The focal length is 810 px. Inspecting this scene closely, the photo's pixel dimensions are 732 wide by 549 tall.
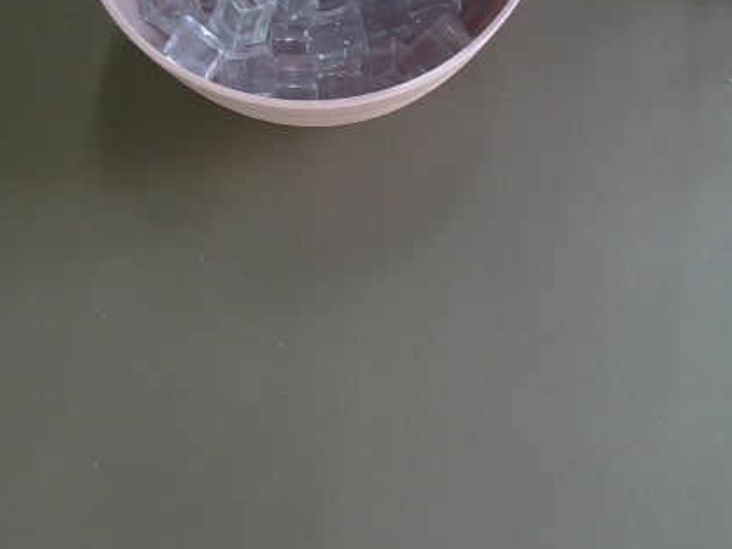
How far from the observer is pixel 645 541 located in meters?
0.372

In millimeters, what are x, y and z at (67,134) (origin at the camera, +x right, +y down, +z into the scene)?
(-152, -71, 406)

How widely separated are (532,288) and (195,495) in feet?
0.606

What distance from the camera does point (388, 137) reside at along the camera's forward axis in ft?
1.337

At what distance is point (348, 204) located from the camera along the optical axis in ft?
1.314

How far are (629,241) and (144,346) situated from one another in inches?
9.42

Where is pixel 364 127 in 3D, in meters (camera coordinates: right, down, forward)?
(-0.001, -0.075, 0.409)

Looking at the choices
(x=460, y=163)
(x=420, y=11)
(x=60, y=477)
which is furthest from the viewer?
(x=460, y=163)

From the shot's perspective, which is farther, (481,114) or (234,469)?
(481,114)

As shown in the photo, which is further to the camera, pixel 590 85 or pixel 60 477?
pixel 590 85

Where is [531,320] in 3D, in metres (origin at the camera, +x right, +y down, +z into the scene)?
(0.079, 0.022, 0.391)

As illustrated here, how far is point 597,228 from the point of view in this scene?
0.399 metres

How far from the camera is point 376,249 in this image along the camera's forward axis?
1.301 feet

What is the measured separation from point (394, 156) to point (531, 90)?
79mm

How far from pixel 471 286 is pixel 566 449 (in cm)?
8.6

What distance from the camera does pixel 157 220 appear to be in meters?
0.398

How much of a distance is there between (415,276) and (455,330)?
1.27 inches

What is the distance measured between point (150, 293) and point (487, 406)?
0.554ft

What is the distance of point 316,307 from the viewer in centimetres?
39.1

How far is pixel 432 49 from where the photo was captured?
344 millimetres

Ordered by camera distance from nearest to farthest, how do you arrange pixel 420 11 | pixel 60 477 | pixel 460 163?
pixel 420 11, pixel 60 477, pixel 460 163

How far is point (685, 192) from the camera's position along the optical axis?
404mm
